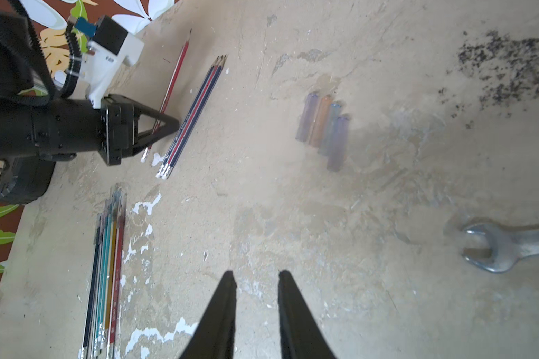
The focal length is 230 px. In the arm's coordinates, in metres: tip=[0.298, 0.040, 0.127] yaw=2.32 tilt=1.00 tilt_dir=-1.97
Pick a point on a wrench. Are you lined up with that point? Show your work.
Wrench: at (515, 243)
Going straight down, the gripper lands at: (334, 274)
Gap right in the picture ≈ 0.108 m
Gap up in the picture ≈ 0.018 m
Picture right, in the arm's axes = (cos(yaw), sin(yaw)) = (cos(2.32), sin(2.32)) = (-0.681, 0.732)
Picture up, in the arm's axes = (-sin(yaw), cos(yaw)) = (-0.732, -0.681)
Move = gap right × picture right + gap up × picture up = 0.108 × (-0.681, 0.732) + 0.018 × (-0.732, -0.681) = (-0.087, 0.067) m
New position = tip + move = (0.298, 0.040) + (-0.087, 0.067) = (0.211, 0.107) m
Length of the move = √((-0.087)² + 0.067²) = 0.110 m
Lined up (within 0.02 m)? 0.110 ≥ 0.02, so no
